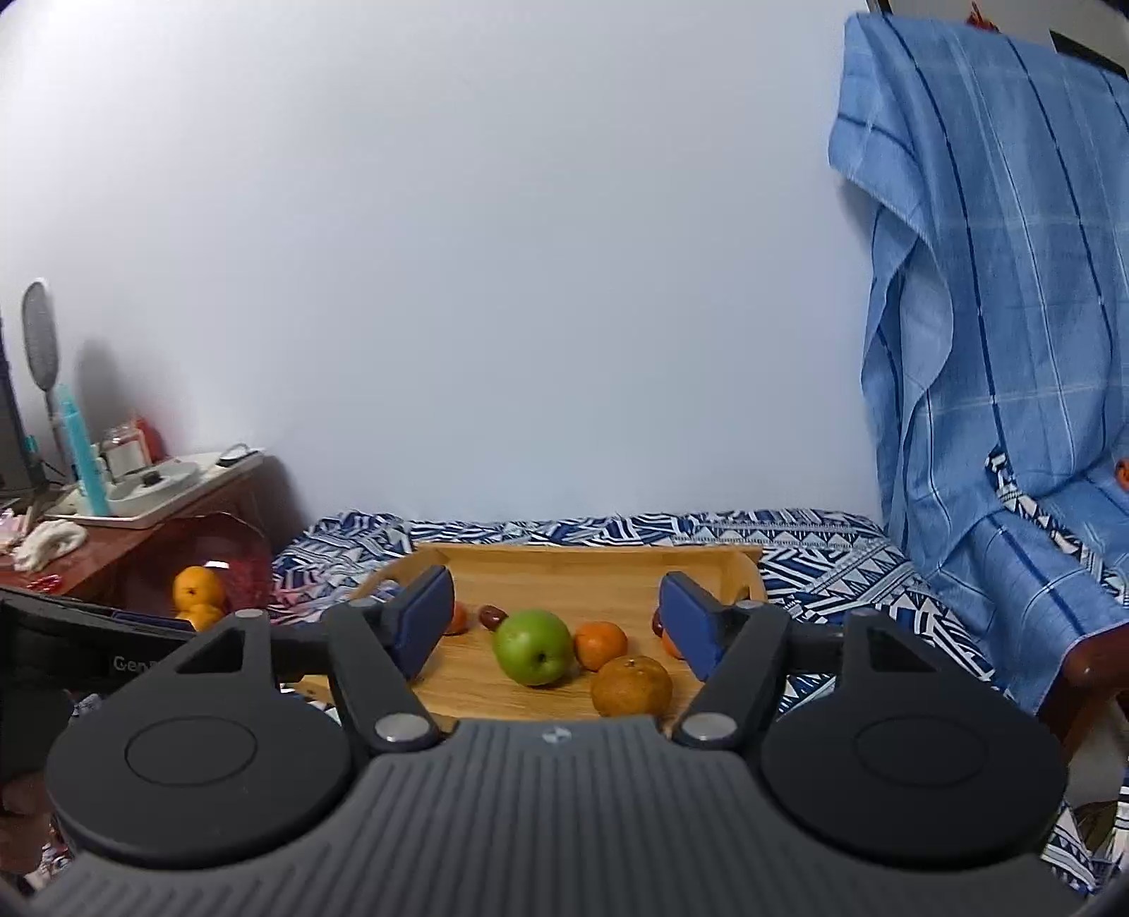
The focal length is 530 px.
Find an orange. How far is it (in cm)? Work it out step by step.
Location: (598, 641)
Opposite edges: (576, 656), (620, 628)
Size in pixels = sqrt((620 - 576)**2 + (656 - 628)**2) = 52 px
Actual size ~ 3.8 cm
Distance from the camera = focal length * actual size / size in pixels = 530 * 3.8 / 52 = 38.7 cm
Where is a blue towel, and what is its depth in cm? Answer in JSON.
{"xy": [946, 113], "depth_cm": 40.2}
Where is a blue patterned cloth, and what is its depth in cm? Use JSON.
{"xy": [825, 565], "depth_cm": 48.8}
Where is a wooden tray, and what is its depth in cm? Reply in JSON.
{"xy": [582, 584], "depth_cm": 50.0}
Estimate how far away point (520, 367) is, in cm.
70.1
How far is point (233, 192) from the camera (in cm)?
68.4
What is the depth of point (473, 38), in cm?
56.4
